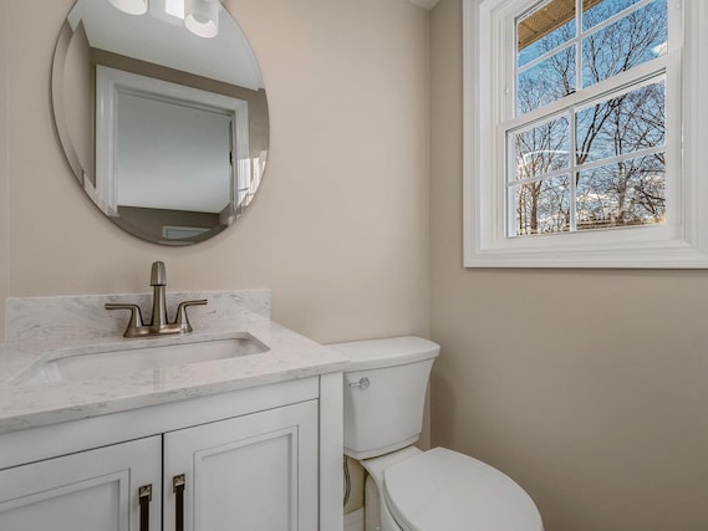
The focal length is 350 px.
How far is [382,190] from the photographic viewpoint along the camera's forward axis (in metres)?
1.61

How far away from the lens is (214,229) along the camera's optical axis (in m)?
1.24

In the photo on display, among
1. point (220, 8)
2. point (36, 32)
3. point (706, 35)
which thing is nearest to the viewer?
point (706, 35)

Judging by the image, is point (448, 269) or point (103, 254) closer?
point (103, 254)

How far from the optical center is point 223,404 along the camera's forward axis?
2.27 ft

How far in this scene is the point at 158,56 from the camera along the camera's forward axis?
117cm

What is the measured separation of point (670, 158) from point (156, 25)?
5.41 ft

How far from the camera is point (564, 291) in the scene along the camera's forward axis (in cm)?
118

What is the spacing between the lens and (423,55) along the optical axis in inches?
68.2

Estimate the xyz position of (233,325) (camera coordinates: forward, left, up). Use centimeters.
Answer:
(123, 42, -21)

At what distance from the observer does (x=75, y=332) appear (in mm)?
1038

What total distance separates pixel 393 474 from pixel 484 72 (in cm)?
163

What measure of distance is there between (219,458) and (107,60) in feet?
3.96

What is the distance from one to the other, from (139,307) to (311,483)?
2.46 feet

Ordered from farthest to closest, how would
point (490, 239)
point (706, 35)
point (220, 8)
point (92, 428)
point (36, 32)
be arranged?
point (490, 239), point (220, 8), point (36, 32), point (706, 35), point (92, 428)

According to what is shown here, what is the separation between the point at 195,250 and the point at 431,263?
1.07 m

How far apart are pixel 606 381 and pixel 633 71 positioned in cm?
97

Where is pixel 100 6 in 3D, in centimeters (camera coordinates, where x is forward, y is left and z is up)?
(110, 78, 80)

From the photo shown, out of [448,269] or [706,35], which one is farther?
[448,269]

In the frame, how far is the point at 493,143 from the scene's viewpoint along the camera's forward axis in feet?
4.96

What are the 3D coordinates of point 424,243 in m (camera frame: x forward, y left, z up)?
(1.74, -0.36, 0.11)

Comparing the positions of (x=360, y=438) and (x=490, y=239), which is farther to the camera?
(x=490, y=239)

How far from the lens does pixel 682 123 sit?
932 millimetres
